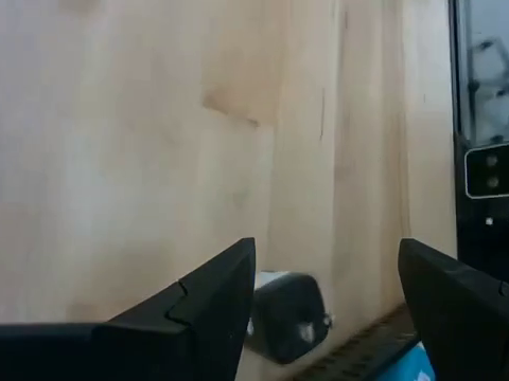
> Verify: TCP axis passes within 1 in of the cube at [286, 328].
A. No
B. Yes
A.
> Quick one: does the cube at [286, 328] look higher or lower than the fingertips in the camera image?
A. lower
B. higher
A.
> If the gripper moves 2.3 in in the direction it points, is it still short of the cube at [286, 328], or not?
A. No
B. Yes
A.
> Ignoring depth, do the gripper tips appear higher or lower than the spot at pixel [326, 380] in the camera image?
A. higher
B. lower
A.
